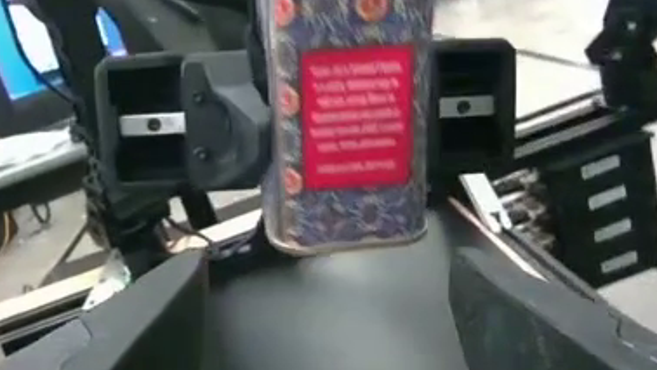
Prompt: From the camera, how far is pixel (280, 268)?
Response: Looks like 63.0 cm.

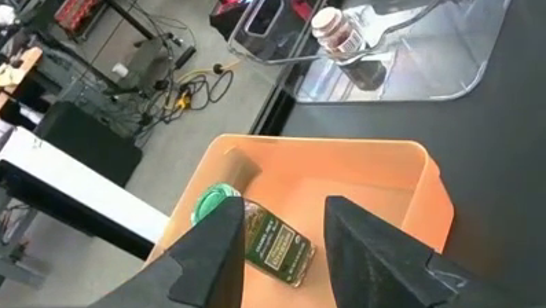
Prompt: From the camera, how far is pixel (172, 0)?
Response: Looks like 417.6 cm.

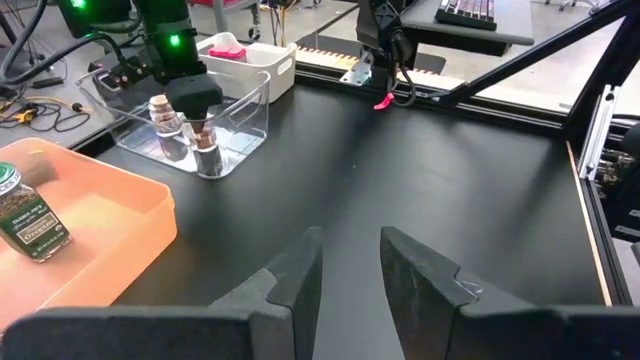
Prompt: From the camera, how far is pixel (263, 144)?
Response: Looks like 54.6 cm.

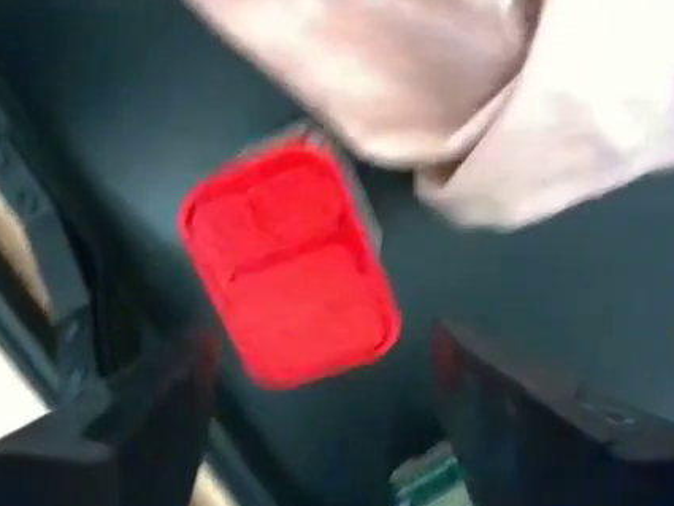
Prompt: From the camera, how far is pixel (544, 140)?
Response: Looks like 18.0 cm.

